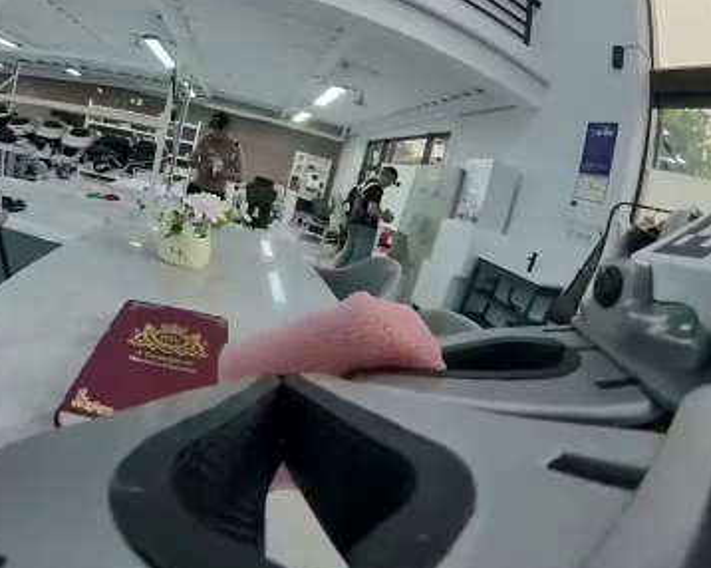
Distance from camera: which is greater, point (110, 16) or point (358, 447)?
[1] point (358, 447) [2] point (110, 16)

2

Give the depth of point (263, 398) relative to the camera.
[1] 0.34m [2] 0.10m [3] 0.18m [4] 0.05m

2

Quick sanity check: point (284, 354) more than 0.056m out from the camera?
[1] No [2] Yes

2

What is the distance between the camera and point (451, 149)?
[1] 1.40m [2] 3.93m [3] 6.59m [4] 2.35m

2

Work out how far point (451, 149) is from point (263, 398).
[1] 2.55m [2] 4.47m [3] 7.86m [4] 13.82m

2

Need the closer of point (78, 207) and point (429, 197) to the camera.
[1] point (78, 207) [2] point (429, 197)

1

